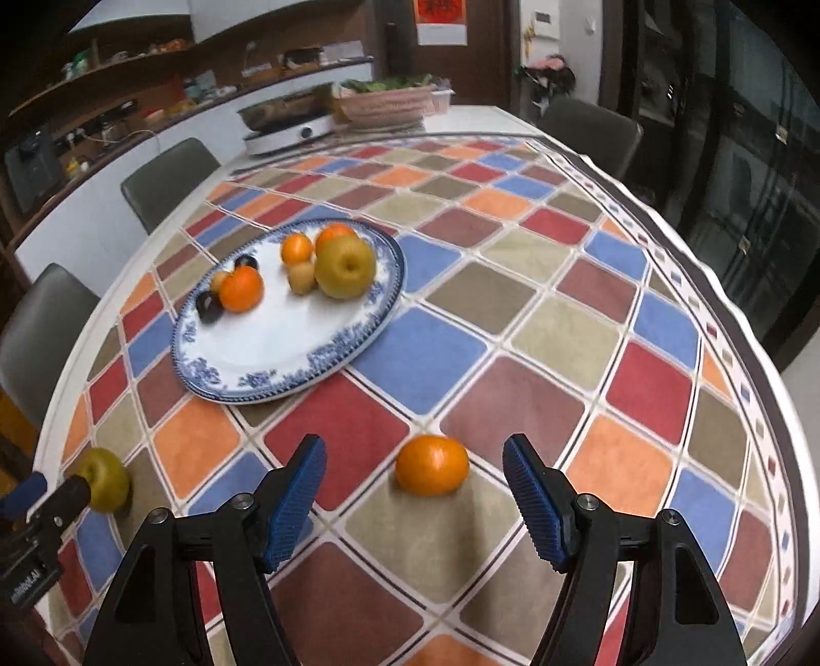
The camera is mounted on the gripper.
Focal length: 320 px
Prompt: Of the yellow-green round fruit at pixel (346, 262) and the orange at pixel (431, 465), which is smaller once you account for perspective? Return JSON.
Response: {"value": "orange"}

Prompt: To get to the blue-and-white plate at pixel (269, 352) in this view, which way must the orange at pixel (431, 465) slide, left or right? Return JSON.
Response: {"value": "left"}

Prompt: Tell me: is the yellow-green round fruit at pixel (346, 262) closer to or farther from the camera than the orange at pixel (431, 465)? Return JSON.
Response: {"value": "farther"}

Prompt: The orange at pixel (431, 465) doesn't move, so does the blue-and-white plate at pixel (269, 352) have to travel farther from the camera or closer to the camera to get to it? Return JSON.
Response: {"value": "closer"}

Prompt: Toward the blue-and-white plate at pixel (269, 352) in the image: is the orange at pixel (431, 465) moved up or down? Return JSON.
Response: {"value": "up"}

